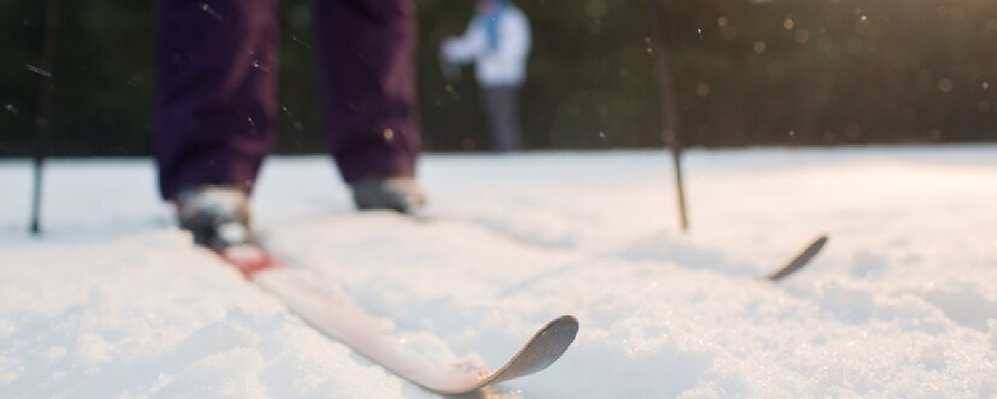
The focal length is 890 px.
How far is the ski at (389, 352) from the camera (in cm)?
94.8
